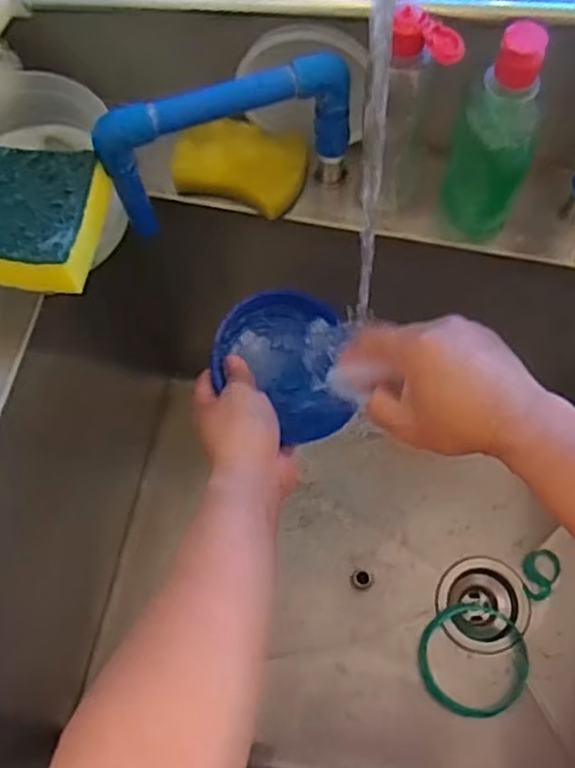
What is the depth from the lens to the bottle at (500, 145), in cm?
48.6
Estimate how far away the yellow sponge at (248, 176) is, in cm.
54.0
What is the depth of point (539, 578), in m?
0.85
